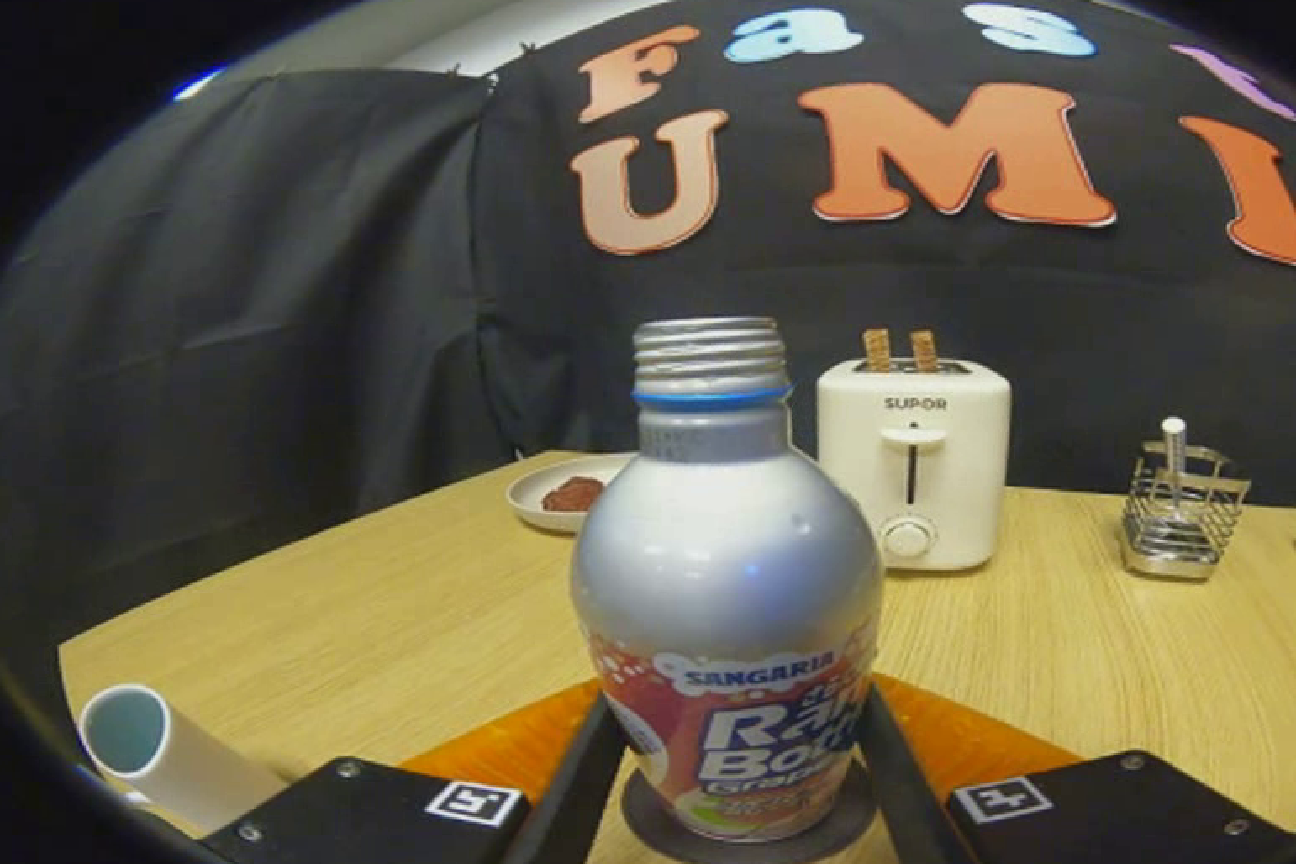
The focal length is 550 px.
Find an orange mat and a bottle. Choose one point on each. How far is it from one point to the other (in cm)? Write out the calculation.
Orange mat: pixel (980, 742), depth ≈ 9.9 cm
Bottle: pixel (725, 590), depth ≈ 9.2 cm
Difference in the image plane ≈ 7.0 cm
Depth difference = 9.9 - 9.2 = 0.7 cm
Distance = √(difference in the image plane² + depth difference²) = √(7.0² + 0.7²) = 7.0 cm
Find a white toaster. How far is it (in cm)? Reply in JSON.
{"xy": [913, 459], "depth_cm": 33.7}
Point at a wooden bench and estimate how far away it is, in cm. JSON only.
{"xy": [1148, 674], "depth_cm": 21.8}
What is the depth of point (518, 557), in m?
0.462
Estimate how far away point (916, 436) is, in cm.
33.4
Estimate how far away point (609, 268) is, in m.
0.798
